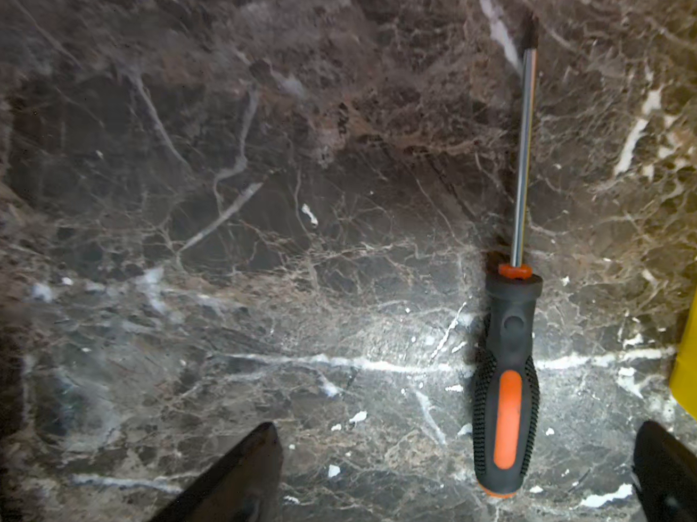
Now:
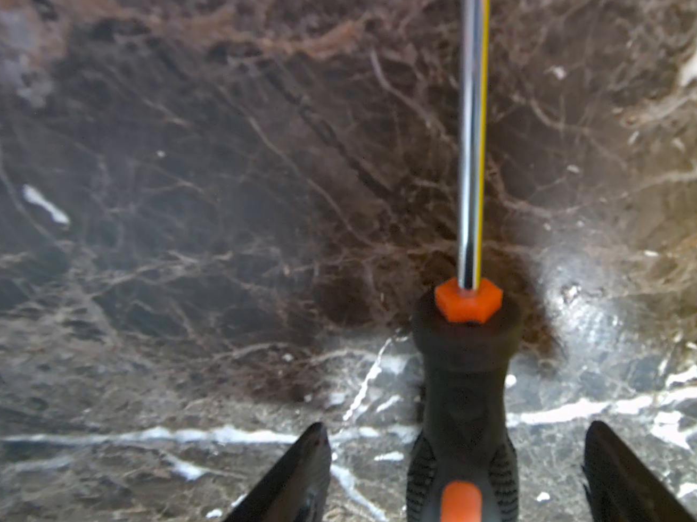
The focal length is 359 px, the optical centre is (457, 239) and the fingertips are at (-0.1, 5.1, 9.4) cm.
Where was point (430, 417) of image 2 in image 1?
[493, 336]
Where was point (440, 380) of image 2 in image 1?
[501, 311]
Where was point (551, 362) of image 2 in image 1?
[555, 324]
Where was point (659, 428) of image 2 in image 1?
[622, 379]
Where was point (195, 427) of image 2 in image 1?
[344, 356]
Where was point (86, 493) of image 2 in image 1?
[263, 402]
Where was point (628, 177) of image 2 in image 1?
[593, 217]
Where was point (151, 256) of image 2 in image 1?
[351, 244]
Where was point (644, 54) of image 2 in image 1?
[596, 160]
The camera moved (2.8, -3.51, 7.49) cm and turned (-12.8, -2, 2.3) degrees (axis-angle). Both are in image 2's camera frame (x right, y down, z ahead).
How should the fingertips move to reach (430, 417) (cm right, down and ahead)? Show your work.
Match in image 1: (493, 336)
Lens distortion: small
With the camera's turn undone = (493, 336) rotated by (12.8, 2, -2.3) degrees = (507, 252)
Disparity in y = 252 - 417 = -165 px
Pixels from centre = 252 - 239 = 13 px
Depth = (focal length · move down - pixels from centre · move ahead) / disparity = (359 · (-3.51) - 13 · 7.49) / (-165) = (-1260.09 - 97.37) / (-165) = -1357.46 / (-165) = 8.2 cm
Right of the camera ≈ -0.6 cm
Down from the camera ≈ 3.8 cm
Offset = (right, down, depth) - fingertips = (-0.6, 3.8, 8.2) - (-0.1, 5.1, 9.4) = (-0.5, -1.3, -1.2) cm
Is that point where the fingertips would close? maybe
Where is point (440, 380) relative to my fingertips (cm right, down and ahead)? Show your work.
Match in image 1: (501, 311)
Lens distortion: small
With the camera's turn undone = (501, 311) rotated by (12.8, 2, -2.3) degrees = (514, 228)
Disparity in y = 228 - 380 = -152 px
Pixels from centre = 228 - 239 = -11 px
Depth = (focal length · move down - pixels from centre · move ahead) / disparity = (359 · (-3.51) - (-11) · 7.49) / (-152) = (-1260.09 - (-82.39)) / (-152) = -1177.7 / (-152) = 7.7 cm
Right of the camera ≈ -0.4 cm
Down from the camera ≈ 2.9 cm
Offset = (right, down, depth) - fingertips = (-0.4, 2.9, 7.7) - (-0.1, 5.1, 9.4) = (-0.3, -2.2, -1.7) cm
Is that point where the fingertips would close? no
